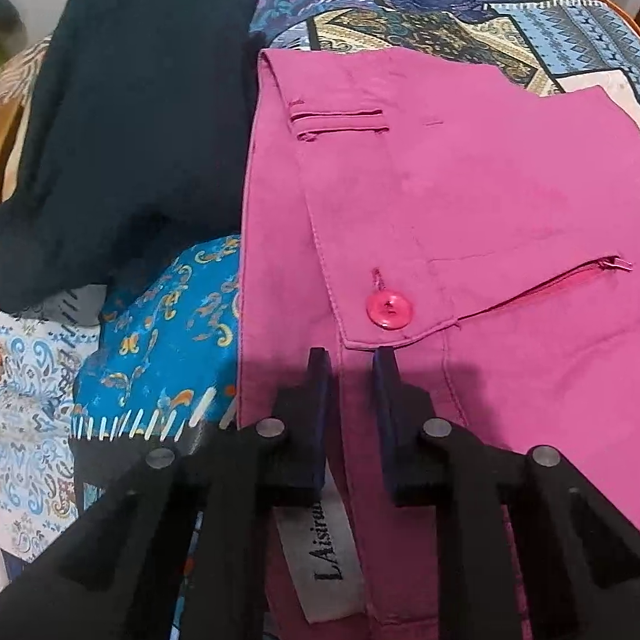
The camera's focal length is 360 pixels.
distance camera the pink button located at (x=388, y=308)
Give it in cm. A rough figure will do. approx. 12 centimetres
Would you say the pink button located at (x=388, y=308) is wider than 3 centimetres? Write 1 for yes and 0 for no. 0
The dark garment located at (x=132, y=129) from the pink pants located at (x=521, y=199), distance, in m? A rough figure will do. approx. 0.21 metres
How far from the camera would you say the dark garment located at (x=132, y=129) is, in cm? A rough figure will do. approx. 17 centimetres
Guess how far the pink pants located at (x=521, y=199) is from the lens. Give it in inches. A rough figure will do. approx. 6 inches
